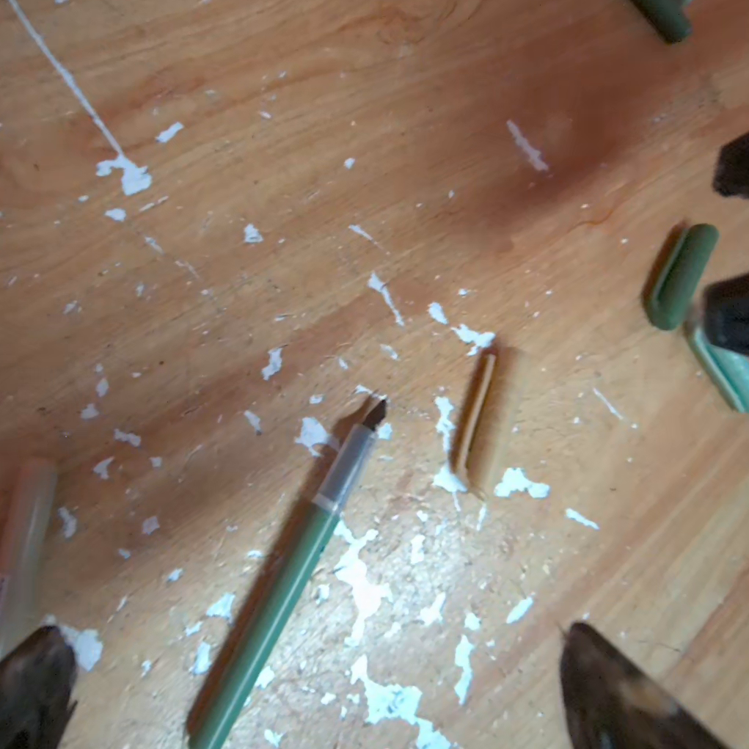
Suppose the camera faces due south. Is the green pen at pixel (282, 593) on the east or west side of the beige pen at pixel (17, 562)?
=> West.
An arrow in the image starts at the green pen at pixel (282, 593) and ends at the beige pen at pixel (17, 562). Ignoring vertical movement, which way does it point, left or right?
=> Left.
